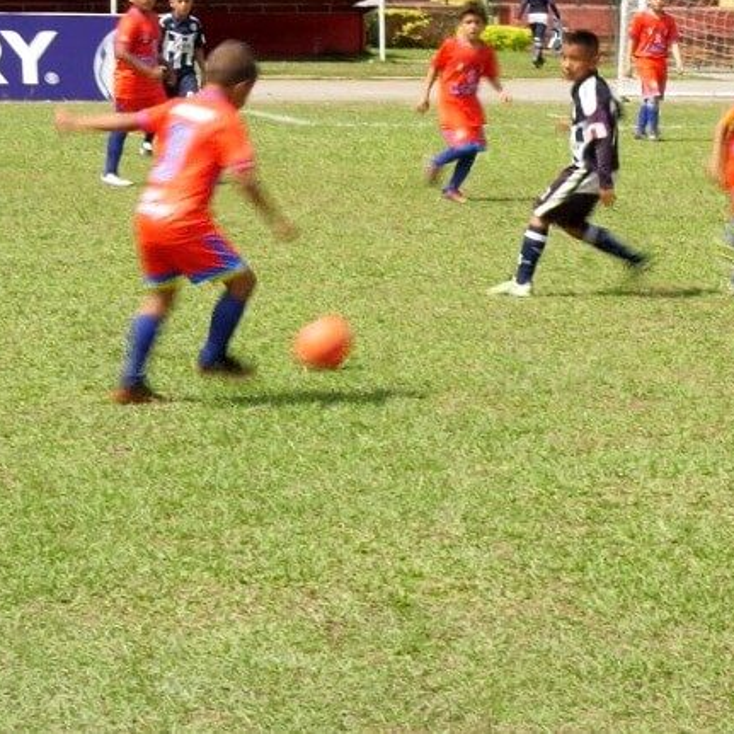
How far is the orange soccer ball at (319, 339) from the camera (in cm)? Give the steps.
Edges: (292, 342), (353, 342)
Actual size ≈ 26.8 cm
Apparent size = 353 − 292 = 61 px
Focal length ≈ 2250 px
Depth = focal length × actual size ÷ apparent size = 2250 × 26.8 ÷ 61 = 988.5 cm
